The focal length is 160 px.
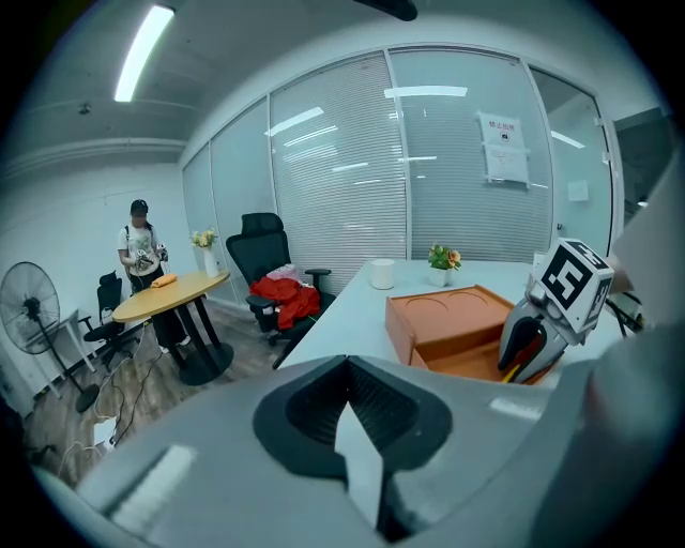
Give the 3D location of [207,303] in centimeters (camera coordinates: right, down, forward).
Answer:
(-236.9, 46.7, 225.8)

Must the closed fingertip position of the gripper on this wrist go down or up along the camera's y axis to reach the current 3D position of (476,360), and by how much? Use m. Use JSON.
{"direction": "down", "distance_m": 0.094}

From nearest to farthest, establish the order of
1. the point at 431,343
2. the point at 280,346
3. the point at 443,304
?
the point at 431,343 < the point at 443,304 < the point at 280,346

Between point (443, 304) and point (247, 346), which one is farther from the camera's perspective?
point (247, 346)

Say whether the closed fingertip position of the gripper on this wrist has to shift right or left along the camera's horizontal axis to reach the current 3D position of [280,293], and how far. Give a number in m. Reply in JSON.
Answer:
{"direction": "left", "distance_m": 0.412}

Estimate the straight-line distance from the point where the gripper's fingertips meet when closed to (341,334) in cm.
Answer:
25.6

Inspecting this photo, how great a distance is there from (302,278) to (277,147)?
3.825 ft

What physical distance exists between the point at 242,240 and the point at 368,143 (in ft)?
3.520

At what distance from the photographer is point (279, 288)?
1.007 m

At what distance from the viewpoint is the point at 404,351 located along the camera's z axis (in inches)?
9.39

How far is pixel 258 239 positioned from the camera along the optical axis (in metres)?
1.098

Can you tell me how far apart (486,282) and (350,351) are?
0.571 m

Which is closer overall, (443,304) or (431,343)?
(431,343)

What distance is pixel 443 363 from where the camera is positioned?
0.231 metres

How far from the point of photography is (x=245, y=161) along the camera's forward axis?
1220 mm

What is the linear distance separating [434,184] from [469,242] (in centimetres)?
43.0

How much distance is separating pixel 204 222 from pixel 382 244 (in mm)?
2336

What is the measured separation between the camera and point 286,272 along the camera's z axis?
1.157 meters

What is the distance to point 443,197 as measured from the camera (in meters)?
0.850

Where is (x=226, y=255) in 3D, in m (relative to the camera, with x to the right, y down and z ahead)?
(-1.483, -0.263, 1.744)

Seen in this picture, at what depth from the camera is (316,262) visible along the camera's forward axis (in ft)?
4.324

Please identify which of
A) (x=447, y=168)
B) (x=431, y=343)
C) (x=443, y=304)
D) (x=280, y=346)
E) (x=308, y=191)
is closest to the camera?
(x=431, y=343)

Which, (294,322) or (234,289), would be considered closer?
(294,322)

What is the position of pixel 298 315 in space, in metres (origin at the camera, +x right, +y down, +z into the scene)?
(-0.280, 0.232, 0.923)

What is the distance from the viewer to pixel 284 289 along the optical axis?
1.005m

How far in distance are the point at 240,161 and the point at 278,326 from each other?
5.346 feet

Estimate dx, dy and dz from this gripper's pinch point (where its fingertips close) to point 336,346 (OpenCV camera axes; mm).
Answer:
(-26, 91, 206)
